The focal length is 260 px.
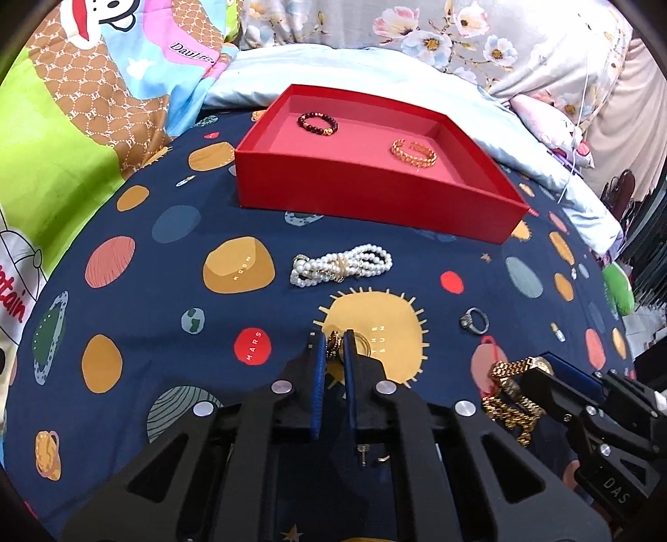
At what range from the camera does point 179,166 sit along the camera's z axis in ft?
0.706

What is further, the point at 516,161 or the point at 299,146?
the point at 516,161

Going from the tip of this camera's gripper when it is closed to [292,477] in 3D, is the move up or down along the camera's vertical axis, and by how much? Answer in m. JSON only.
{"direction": "down", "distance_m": 0.058}

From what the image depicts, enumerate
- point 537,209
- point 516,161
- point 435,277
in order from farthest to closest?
point 516,161
point 537,209
point 435,277

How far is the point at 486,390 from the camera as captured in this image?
12.4cm

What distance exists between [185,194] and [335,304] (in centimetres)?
16.0

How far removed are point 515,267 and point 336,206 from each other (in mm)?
171

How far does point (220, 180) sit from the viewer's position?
204 mm

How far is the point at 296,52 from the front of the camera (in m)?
0.645

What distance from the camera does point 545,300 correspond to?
0.579ft

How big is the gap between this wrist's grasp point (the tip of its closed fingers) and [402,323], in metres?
0.043

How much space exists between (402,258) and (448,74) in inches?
46.10

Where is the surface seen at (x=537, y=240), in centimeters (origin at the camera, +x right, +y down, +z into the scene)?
(24.6, -3.7, 23.6)

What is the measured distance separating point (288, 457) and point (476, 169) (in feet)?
1.036

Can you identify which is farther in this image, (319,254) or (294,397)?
(319,254)

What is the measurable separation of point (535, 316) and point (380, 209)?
160mm

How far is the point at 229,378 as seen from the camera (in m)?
0.111

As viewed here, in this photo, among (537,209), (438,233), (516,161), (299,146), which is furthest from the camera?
(516,161)

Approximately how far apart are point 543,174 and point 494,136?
0.431ft

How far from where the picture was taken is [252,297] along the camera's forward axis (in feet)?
0.461

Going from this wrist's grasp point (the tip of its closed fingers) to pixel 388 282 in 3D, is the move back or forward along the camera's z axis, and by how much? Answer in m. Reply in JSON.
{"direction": "forward", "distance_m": 0.031}

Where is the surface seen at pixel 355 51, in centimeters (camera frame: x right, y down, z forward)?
(8.9, -89.8, 76.0)

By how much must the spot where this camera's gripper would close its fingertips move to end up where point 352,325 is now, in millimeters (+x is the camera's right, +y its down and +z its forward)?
(11, -5, 9)

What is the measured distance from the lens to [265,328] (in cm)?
13.1

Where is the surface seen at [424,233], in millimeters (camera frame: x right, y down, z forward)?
(73, -30, 195)

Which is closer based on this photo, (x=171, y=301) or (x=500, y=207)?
(x=171, y=301)

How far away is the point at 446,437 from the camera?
0.202ft
